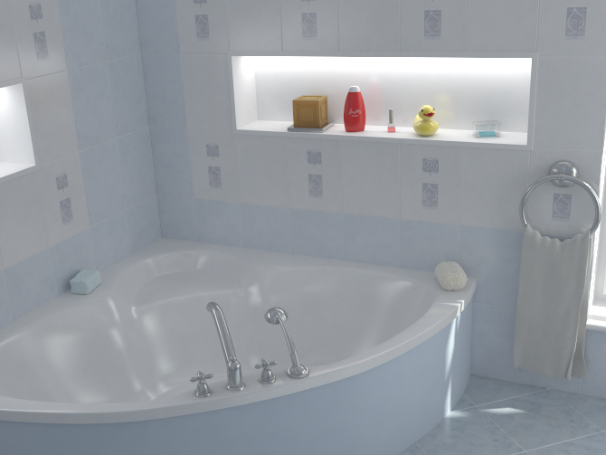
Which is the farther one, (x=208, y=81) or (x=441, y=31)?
(x=208, y=81)

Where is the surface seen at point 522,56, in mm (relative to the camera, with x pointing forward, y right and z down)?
(2939, 787, -613)

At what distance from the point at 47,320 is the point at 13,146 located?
693 mm

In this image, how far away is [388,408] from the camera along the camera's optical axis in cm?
281

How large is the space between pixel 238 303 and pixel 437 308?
910 mm

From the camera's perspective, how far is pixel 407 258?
134 inches

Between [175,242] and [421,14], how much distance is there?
158 cm

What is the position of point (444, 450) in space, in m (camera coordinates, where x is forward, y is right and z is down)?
(2.92, 0.52, 0.81)

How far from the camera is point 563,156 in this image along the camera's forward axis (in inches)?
118

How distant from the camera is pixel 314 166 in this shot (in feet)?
11.3

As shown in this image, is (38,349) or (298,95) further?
(298,95)

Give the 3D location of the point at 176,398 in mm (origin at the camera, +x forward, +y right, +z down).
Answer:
(2474, -394, 534)

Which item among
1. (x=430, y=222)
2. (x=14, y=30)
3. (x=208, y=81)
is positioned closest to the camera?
(x=14, y=30)

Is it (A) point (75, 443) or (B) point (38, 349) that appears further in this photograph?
(B) point (38, 349)

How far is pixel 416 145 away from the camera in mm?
3218

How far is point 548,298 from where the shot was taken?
311 cm

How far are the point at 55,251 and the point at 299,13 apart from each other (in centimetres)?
138

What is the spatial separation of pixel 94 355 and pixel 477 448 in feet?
5.00

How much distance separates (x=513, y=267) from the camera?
320cm

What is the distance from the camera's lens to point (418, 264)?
133 inches

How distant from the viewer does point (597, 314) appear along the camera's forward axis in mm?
3180

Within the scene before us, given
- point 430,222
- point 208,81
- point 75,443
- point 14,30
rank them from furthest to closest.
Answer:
1. point 208,81
2. point 430,222
3. point 14,30
4. point 75,443

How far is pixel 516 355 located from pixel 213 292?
4.25 feet
